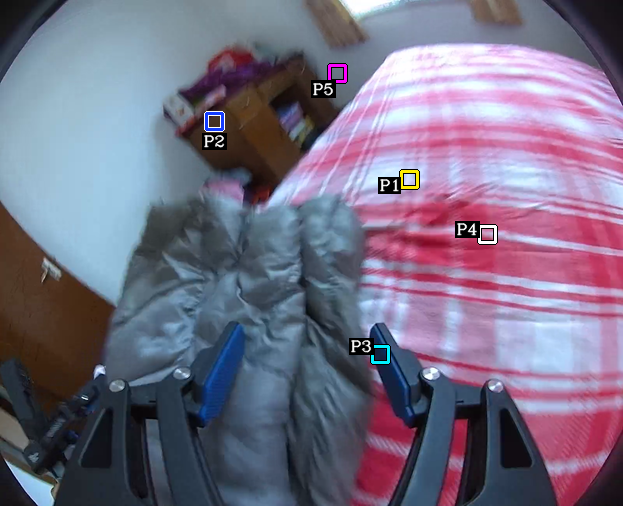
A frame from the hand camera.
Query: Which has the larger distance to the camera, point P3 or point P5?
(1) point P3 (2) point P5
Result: 2
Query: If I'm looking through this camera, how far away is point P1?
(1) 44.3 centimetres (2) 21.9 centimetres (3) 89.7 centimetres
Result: 2
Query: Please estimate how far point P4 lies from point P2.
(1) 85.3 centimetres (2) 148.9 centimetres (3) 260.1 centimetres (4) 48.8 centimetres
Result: 2
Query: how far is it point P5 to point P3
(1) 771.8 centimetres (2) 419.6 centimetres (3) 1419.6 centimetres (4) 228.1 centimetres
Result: 4
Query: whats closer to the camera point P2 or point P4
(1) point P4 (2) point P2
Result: 1
